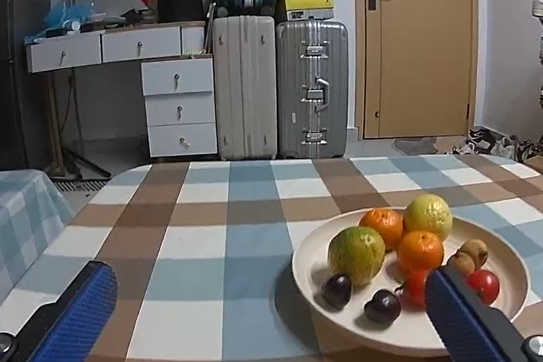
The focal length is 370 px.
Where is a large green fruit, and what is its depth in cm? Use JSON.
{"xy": [357, 251], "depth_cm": 26.2}
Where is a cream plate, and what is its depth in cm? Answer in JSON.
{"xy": [511, 267], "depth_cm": 25.6}
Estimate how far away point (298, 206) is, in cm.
44.0
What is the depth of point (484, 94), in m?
2.356
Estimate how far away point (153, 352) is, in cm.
21.7
